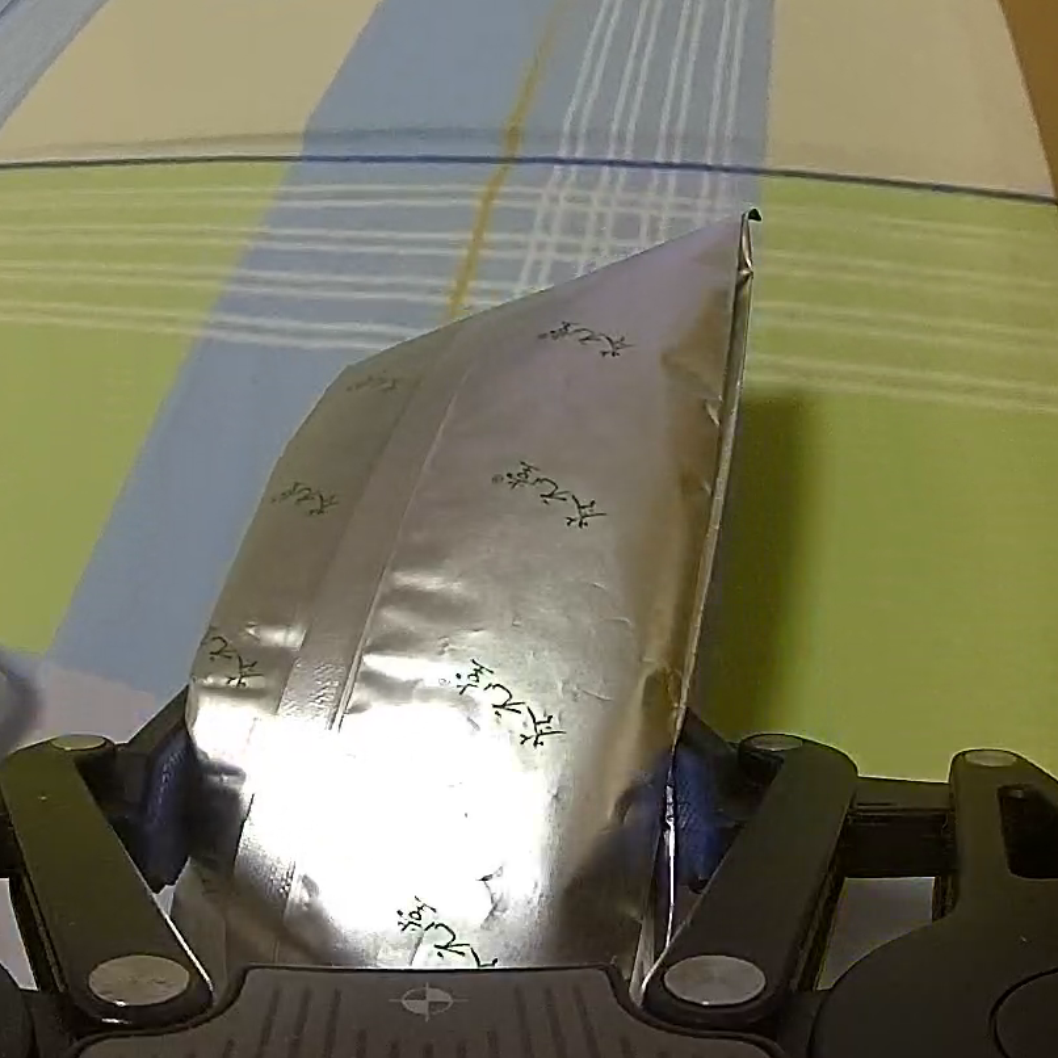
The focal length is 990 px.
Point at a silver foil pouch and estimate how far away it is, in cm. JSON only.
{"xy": [439, 688], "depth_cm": 11.0}
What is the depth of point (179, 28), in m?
0.369
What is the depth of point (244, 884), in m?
0.104
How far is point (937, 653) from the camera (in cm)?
17.5
